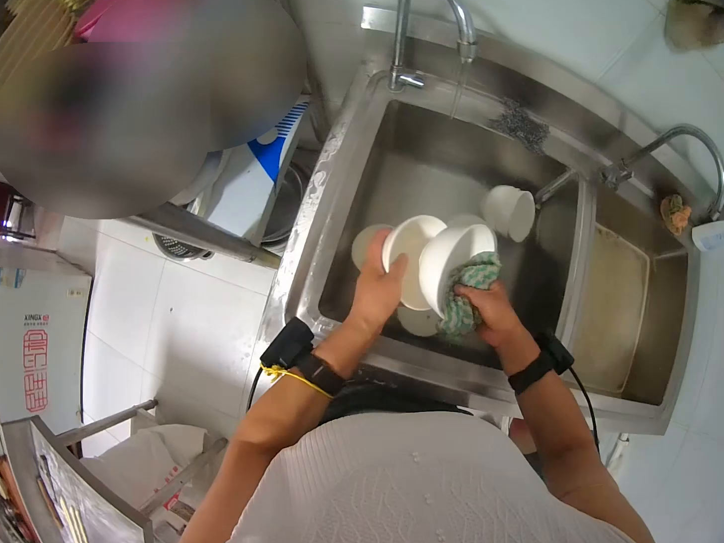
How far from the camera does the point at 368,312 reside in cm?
34.6

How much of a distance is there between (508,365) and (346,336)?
0.219 m

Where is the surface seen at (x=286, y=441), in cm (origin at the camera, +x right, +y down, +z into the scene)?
(-7.5, 16.9, 26.5)

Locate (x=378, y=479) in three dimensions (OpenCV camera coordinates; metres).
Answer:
(0.013, 0.148, 0.181)

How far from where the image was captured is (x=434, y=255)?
0.346 meters

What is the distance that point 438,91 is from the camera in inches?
19.74

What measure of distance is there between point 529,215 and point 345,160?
0.456 meters

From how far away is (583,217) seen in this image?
1.525ft

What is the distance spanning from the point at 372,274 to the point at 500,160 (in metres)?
0.479

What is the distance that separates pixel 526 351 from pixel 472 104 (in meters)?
0.442

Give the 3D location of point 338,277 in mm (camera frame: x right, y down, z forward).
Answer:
(-39, 10, 508)

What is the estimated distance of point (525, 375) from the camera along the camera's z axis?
1.105ft

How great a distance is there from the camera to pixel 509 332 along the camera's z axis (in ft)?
1.168

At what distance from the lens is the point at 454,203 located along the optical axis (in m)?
0.661

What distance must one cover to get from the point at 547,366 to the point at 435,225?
0.792 ft

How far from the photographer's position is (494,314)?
366mm

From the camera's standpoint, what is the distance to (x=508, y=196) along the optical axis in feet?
2.022
